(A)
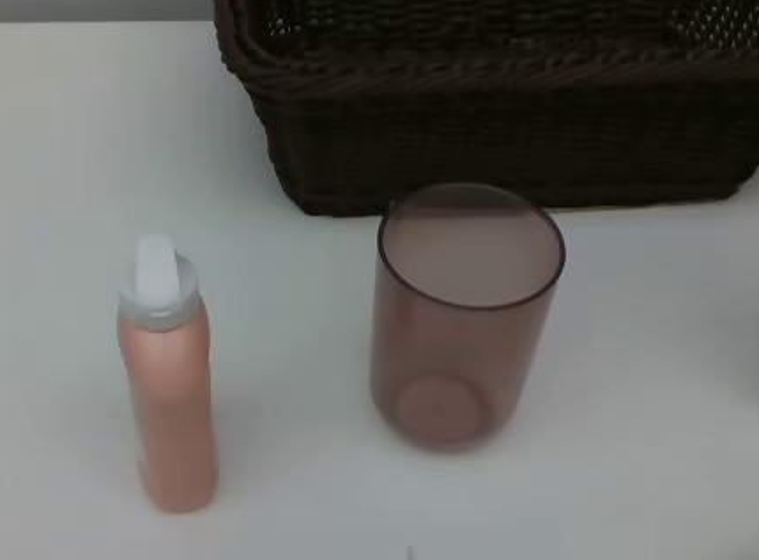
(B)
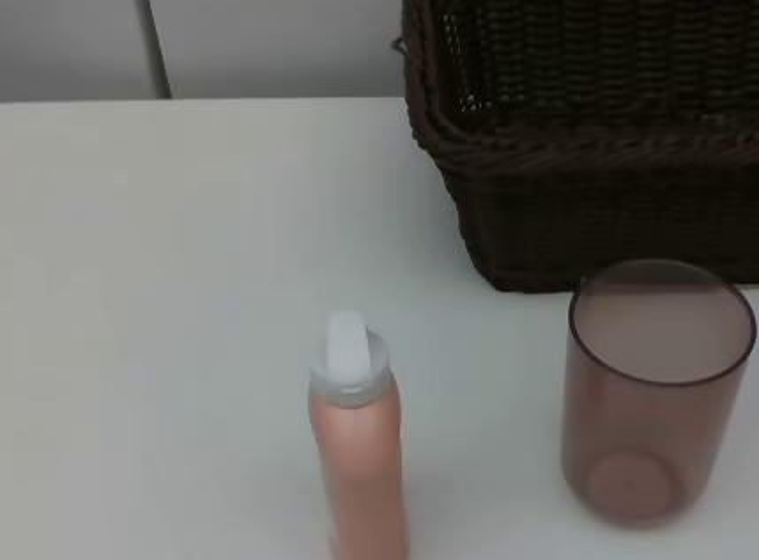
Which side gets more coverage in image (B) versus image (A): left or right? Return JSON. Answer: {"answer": "left"}
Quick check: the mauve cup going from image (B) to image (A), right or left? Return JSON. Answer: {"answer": "left"}
